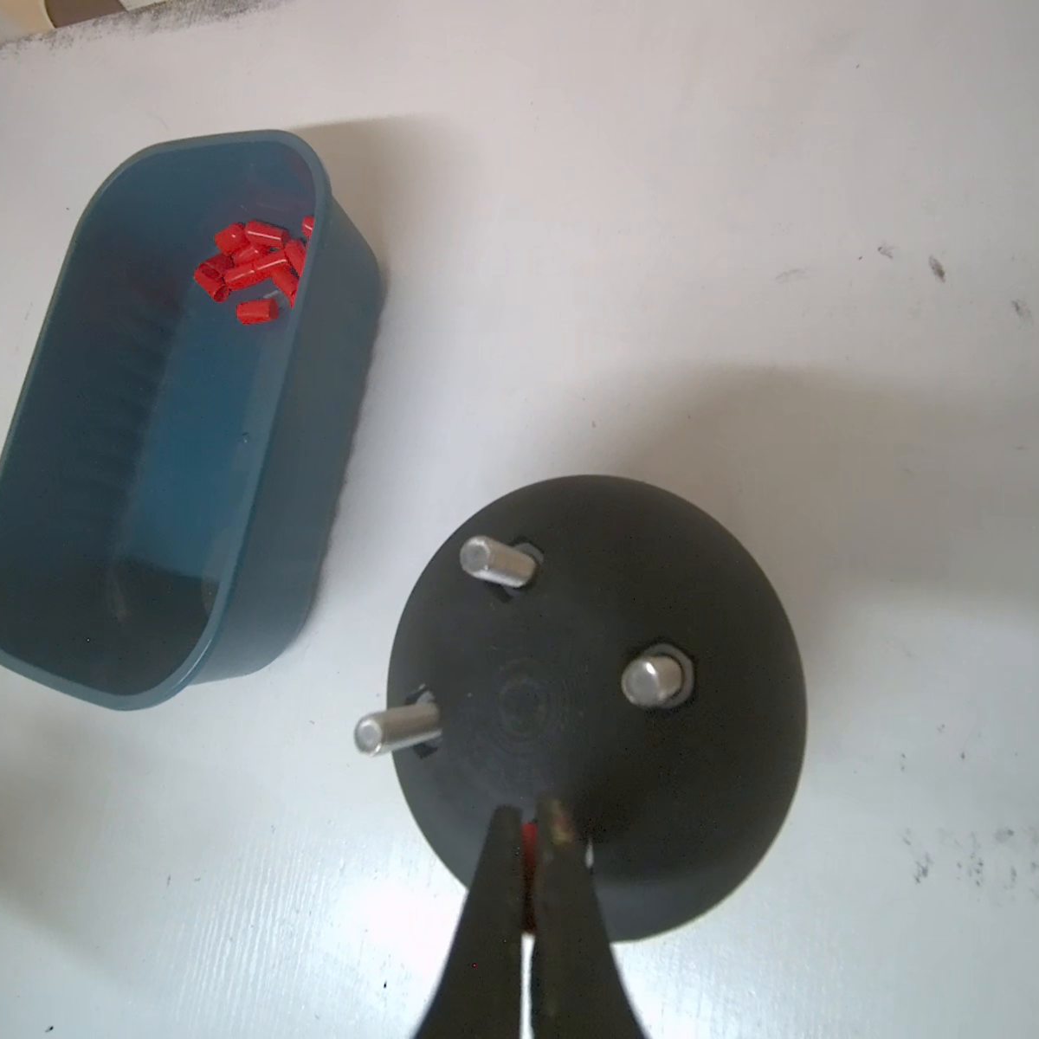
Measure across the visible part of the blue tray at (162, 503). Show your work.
Real span ~ 16.9 cm
Edges: (29, 372), (345, 462)
Span in pixels = sqrt((345 - 29)**2 + (462 - 372)**2) = 329 px
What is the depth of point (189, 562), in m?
0.319
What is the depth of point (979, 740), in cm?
19.2
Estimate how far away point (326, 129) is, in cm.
35.5
